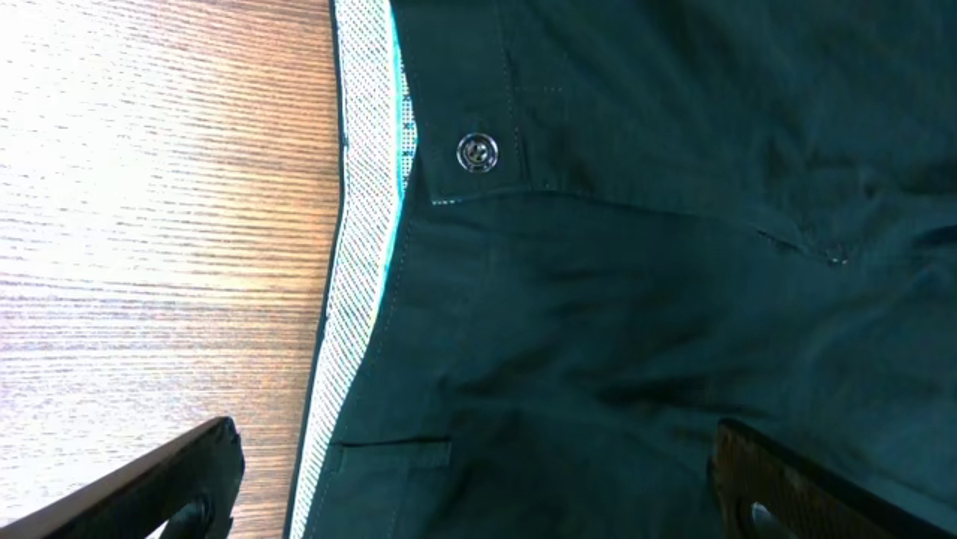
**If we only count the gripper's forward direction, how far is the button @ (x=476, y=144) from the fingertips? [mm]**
122 millimetres.

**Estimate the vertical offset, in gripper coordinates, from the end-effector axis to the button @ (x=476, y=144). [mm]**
Up 33 millimetres.

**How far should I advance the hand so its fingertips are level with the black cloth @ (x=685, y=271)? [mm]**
136 millimetres.

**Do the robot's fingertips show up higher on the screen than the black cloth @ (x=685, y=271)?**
No.

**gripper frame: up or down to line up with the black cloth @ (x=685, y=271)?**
Down.

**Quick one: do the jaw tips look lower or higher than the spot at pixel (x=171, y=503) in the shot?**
Higher.

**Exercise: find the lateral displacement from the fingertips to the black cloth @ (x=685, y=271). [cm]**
Right 9.8 centimetres.

